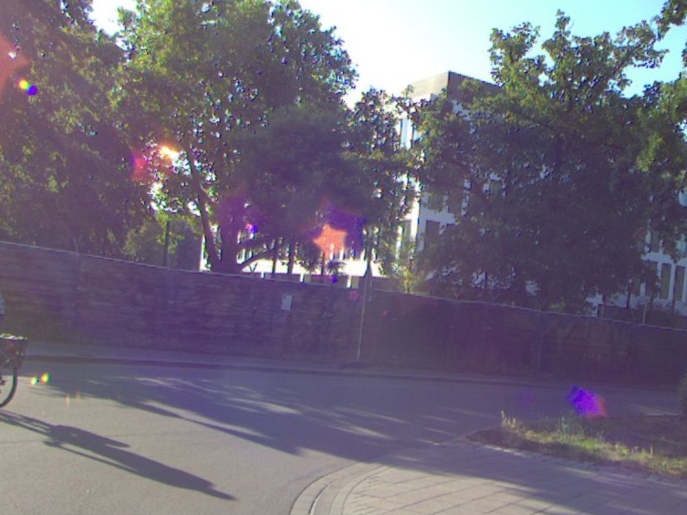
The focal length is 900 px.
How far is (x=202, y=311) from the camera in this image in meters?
24.8

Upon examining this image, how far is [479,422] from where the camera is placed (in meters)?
16.1

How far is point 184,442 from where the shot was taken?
10.1m

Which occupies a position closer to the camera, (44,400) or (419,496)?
(419,496)

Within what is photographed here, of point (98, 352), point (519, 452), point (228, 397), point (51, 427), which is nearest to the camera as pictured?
point (51, 427)

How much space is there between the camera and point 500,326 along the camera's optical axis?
30699 millimetres

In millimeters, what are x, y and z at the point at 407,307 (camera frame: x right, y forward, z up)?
(2072, 28648, -1561)

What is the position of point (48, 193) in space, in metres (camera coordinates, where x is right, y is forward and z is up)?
(-7.25, 23.18, 1.46)

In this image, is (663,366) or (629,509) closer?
(629,509)

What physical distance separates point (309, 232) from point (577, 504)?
18617mm

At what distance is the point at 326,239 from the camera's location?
30648mm

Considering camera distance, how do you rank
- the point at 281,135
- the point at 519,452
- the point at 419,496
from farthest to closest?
the point at 281,135, the point at 519,452, the point at 419,496

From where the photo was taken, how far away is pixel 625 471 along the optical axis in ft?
37.7

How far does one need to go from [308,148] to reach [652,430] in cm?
1386

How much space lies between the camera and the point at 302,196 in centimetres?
2630

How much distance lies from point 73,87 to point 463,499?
17.4 meters

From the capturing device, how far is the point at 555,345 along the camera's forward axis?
31.9 meters

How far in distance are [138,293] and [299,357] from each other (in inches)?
201

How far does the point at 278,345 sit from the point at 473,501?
59.8 feet

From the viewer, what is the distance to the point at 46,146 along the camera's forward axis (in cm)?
2355

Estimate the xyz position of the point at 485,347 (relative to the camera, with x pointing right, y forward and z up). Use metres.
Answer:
(4.90, 30.40, -2.98)

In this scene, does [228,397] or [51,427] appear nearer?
[51,427]

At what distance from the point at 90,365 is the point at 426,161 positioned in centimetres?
1804
